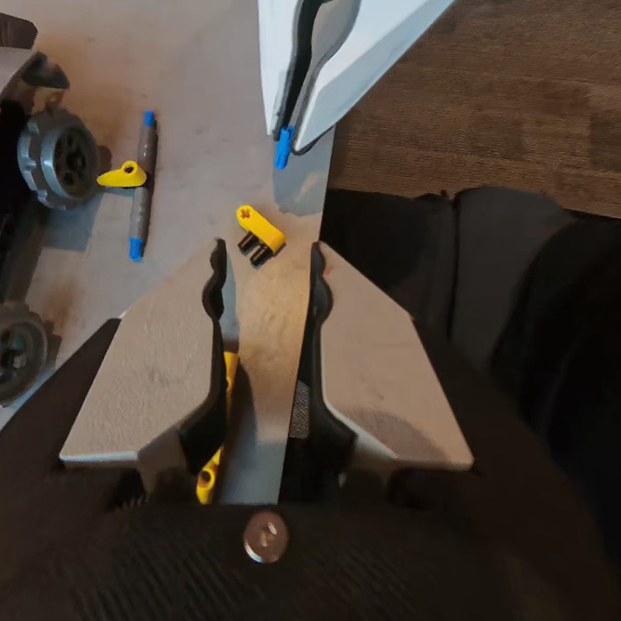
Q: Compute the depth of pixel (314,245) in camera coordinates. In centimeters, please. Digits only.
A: 12.7
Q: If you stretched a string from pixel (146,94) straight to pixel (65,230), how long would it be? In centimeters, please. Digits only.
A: 7.9
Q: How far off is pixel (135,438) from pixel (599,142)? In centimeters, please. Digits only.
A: 122.7
